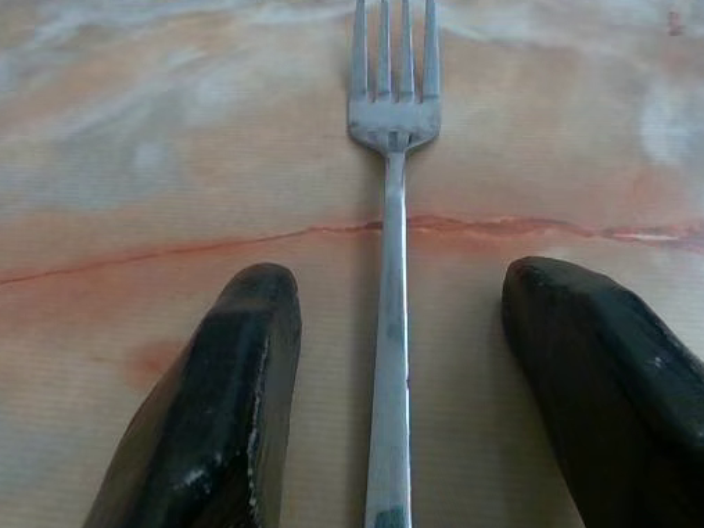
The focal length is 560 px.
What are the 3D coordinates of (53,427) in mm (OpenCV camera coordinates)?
(-52, 28, 98)

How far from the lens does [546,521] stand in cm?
8.3

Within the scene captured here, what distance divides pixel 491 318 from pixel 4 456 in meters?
0.088

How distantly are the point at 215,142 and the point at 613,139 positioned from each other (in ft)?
0.320

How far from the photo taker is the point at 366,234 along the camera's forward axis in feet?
0.394

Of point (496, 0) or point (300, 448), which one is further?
point (496, 0)

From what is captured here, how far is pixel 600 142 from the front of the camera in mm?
135

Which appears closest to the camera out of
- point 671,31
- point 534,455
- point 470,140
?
point 534,455

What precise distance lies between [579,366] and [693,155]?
0.271ft

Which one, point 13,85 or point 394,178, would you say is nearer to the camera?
point 394,178

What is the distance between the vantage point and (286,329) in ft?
0.297

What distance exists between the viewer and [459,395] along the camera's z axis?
9.6 centimetres

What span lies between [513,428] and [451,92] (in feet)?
0.298

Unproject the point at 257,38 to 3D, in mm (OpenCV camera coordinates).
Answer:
(-29, -68, 166)

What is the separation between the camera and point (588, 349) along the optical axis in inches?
2.92

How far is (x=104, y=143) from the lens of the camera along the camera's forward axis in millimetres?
141

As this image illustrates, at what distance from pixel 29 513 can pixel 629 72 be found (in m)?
0.167

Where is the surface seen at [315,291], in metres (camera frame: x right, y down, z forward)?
(-0.007, 0.005, 0.111)

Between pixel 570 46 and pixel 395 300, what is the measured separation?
0.338 feet

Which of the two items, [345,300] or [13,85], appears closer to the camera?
[345,300]

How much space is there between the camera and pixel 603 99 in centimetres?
14.4

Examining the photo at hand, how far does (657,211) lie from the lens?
0.122m

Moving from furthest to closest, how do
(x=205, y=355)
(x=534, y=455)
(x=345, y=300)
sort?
(x=345, y=300) → (x=534, y=455) → (x=205, y=355)
